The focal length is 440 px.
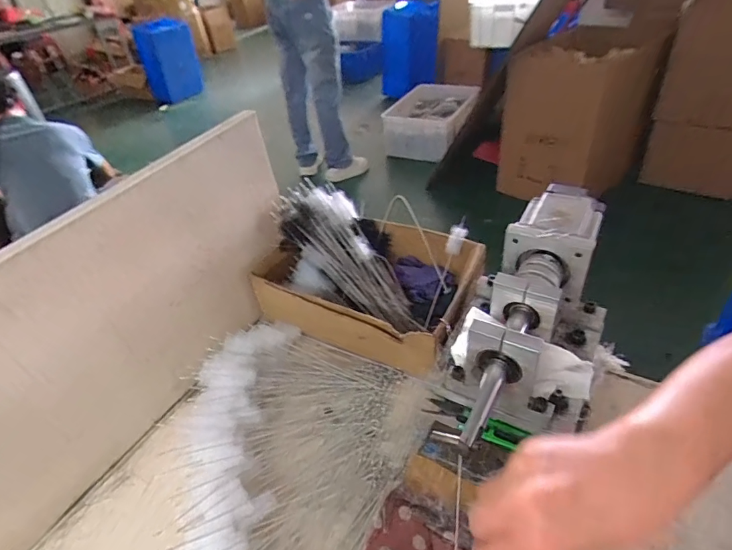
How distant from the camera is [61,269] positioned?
420 mm

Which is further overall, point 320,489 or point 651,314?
point 651,314

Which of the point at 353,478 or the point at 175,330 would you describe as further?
the point at 175,330

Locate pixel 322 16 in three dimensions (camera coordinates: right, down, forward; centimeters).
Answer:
(-20.5, -120.4, 206.8)

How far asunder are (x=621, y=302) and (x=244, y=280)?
182.2 centimetres

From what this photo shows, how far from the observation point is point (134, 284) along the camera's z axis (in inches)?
19.09

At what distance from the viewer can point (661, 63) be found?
2018 mm

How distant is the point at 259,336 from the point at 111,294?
184mm

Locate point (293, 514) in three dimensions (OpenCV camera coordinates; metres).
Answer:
(-0.072, 0.235, 0.436)

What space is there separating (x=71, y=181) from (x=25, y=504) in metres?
1.93

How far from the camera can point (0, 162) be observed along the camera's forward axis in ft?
5.92

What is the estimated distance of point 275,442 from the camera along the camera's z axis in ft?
1.64

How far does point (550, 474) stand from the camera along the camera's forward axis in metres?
0.27

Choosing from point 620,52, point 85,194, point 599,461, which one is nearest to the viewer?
point 599,461

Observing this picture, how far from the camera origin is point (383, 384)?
55.4cm

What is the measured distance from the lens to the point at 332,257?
0.62 meters

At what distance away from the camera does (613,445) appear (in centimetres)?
27.5

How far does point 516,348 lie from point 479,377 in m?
0.06

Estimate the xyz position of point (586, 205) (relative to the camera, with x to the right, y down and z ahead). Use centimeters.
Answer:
(24.9, -7.9, 50.3)

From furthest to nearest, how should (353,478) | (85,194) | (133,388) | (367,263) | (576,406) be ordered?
(85,194), (367,263), (133,388), (353,478), (576,406)

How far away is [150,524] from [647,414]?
473 millimetres

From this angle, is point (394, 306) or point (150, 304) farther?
point (394, 306)

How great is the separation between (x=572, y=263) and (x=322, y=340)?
1.083 ft
